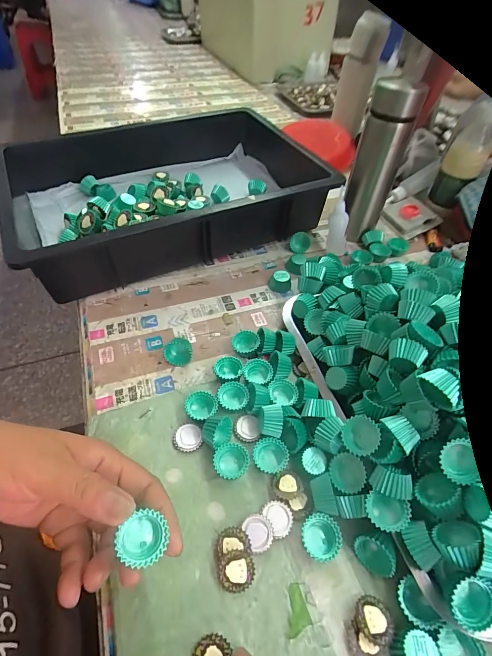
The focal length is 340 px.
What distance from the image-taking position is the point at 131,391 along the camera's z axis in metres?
0.361

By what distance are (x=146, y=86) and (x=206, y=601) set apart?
1379 millimetres

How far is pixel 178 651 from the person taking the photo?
23.2 centimetres

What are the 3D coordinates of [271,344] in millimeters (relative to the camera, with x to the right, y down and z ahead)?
(30, 19, 395)

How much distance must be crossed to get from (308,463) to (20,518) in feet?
0.740

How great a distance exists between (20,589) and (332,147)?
2.839 feet

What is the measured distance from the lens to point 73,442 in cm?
23.6

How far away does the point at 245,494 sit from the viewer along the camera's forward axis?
0.991 ft

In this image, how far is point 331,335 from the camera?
0.365 metres

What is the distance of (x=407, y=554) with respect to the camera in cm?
25.6

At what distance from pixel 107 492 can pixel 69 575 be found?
0.063 metres

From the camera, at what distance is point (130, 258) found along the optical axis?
41.4 cm

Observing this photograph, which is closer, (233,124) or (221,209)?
(221,209)

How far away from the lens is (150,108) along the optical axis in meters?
0.972

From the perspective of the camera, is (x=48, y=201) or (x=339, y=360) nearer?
(x=339, y=360)

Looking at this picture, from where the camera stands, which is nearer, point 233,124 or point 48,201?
point 48,201

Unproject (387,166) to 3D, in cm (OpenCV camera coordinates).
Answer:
(20.0, -22.7, 47.4)

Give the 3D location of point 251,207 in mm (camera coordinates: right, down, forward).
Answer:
(7, -158, 440)

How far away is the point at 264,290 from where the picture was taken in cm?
47.1

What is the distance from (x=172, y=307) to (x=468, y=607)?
0.395 meters

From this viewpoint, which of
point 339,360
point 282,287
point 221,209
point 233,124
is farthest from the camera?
point 233,124

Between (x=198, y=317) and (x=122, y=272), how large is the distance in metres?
0.112

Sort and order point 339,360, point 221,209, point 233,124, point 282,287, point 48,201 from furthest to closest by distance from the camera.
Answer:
point 233,124, point 48,201, point 282,287, point 221,209, point 339,360
